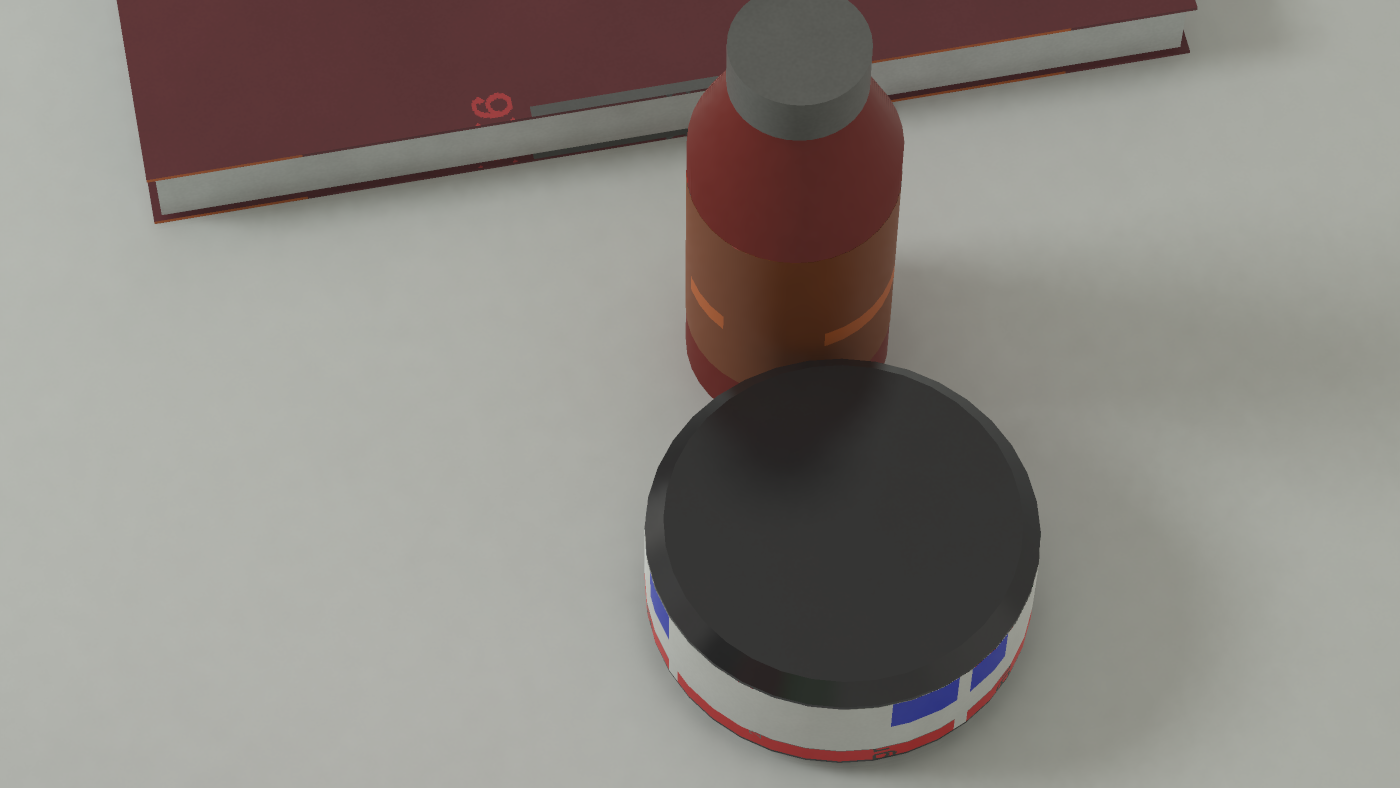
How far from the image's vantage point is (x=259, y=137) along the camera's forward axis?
101.9cm

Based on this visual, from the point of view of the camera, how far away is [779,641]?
3.074ft

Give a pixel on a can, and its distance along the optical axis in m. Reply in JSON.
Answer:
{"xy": [840, 560], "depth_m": 0.947}

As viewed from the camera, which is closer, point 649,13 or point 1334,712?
point 1334,712

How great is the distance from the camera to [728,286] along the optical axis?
3.149 ft

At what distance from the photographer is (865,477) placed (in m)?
0.957

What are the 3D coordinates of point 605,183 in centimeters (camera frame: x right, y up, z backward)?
(-2.2, 4.9, -103.6)

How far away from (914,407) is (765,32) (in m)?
0.098

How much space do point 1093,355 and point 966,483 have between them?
0.071m

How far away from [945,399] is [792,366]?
0.035m

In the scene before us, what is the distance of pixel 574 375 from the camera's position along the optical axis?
1010 mm

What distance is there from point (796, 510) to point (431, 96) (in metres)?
0.144

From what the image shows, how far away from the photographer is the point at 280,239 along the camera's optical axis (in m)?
1.028

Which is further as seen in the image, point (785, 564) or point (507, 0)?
point (507, 0)

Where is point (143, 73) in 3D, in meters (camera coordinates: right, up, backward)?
(-0.128, 0.074, -1.028)

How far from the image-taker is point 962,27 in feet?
3.398

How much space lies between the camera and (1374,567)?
38.83 inches

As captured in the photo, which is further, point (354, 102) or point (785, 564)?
point (354, 102)
